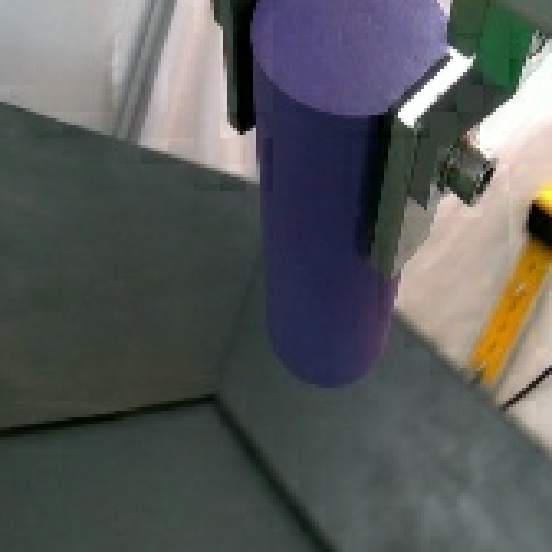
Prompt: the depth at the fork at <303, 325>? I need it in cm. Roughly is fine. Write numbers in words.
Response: fork not found

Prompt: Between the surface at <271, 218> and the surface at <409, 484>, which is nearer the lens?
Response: the surface at <271, 218>

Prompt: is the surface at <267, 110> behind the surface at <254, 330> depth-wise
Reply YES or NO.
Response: NO

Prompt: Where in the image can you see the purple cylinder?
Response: <330, 172>

